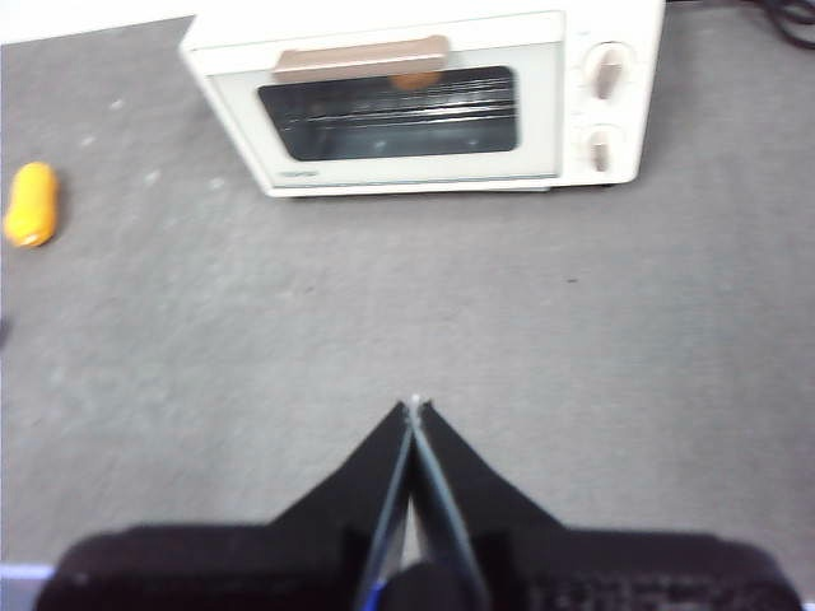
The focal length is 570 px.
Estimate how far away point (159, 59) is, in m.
0.829
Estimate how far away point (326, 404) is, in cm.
49.3
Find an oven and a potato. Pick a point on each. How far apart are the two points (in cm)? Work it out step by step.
Oven: pixel (548, 89), depth ~ 45.1 cm
Potato: pixel (410, 83), depth ~ 46.6 cm
Offset across the image ~ 10.8 cm
Depth offset = 46.6 - 45.1 = 1.5 cm
Straight-line distance = sqrt(offset across the image**2 + depth offset**2) = sqrt(10.8**2 + 1.5**2) = 10.9 cm
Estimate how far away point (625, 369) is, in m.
0.460
